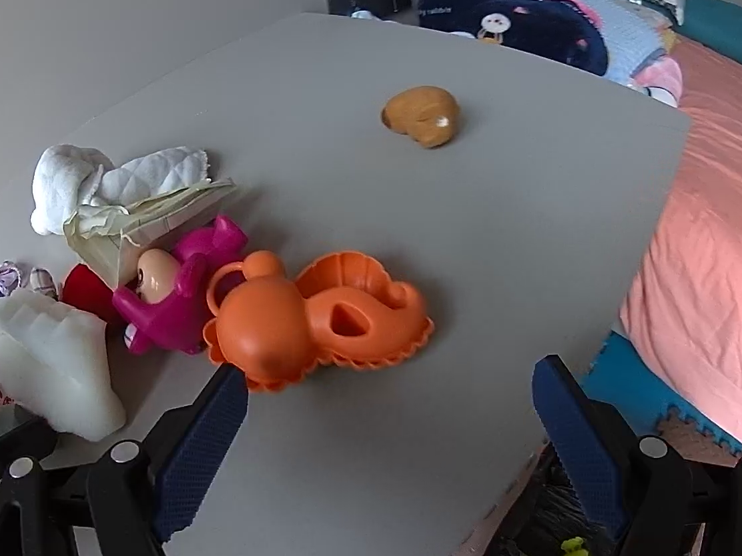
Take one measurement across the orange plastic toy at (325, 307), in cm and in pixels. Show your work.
True span ~ 7.9 cm
Endpoints: (203, 334), (415, 288)
Apparent span = sqrt((415 - 203)**2 + (334 - 288)**2) = 217 px
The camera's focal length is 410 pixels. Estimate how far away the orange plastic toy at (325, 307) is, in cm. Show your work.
Depth = focal length * true span / apparent span = 410 * 7.9 / 217 = 14.9 cm
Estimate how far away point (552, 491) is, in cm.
67.7
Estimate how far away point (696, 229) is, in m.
0.561
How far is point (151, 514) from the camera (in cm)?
5.7
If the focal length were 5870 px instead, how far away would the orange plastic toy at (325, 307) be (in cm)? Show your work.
Depth = focal length * true span / apparent span = 5870 * 7.9 / 217 = 213.7 cm
